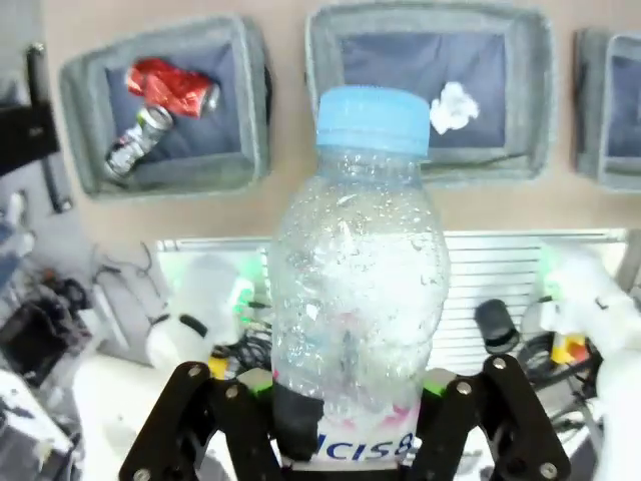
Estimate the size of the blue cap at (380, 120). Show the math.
True size ≈ 3.3 cm
Endpoints: (317, 113), (429, 126)
Apparent size = sqrt((429 - 317)^2 + (126 - 113)^2) = 113 px
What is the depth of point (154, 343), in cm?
54.6
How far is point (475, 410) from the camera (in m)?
0.09
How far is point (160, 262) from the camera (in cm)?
76.0
